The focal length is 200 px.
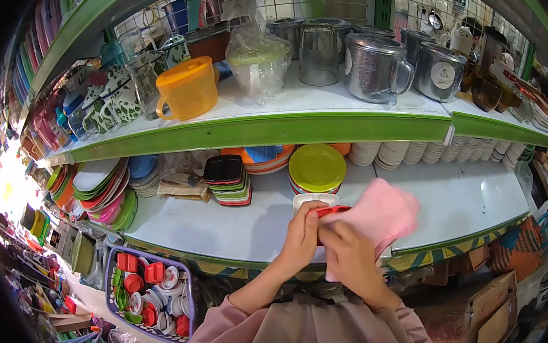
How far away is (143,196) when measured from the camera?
0.636 meters

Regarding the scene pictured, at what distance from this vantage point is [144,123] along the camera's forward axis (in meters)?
0.305

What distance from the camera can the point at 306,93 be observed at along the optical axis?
268 millimetres

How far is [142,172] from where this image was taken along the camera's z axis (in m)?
0.556

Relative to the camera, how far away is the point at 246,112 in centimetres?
25.4

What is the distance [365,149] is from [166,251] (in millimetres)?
813

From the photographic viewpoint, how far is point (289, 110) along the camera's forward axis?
243 mm

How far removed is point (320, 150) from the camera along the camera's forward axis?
490mm

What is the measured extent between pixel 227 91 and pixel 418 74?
0.322m

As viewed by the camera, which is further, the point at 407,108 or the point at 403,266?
the point at 403,266

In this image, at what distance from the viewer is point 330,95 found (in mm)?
257

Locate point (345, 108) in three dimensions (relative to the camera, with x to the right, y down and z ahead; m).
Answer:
(0.091, -0.080, 0.232)

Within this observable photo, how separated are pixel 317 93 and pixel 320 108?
0.040 metres

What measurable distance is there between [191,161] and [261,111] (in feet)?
1.182

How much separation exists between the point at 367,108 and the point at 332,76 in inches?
3.64

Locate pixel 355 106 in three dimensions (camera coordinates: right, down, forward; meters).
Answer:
(0.106, -0.084, 0.233)

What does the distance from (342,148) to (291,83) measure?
0.337 meters

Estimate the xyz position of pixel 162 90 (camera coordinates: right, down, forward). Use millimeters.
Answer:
(-156, -108, 227)

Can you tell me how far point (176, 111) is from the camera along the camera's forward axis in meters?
0.252
